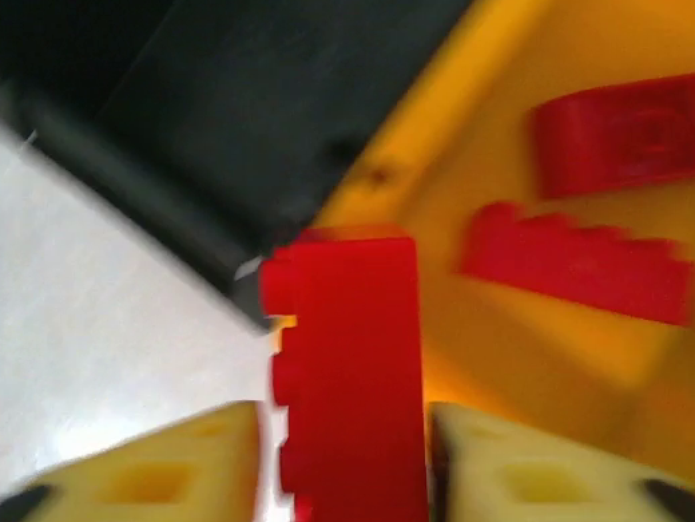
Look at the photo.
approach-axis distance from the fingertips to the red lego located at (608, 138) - 9.8 cm
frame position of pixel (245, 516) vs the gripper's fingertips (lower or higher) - lower
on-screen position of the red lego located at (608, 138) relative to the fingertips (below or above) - above
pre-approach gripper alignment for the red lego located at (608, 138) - 8.6 cm to the right, then 2.5 cm up
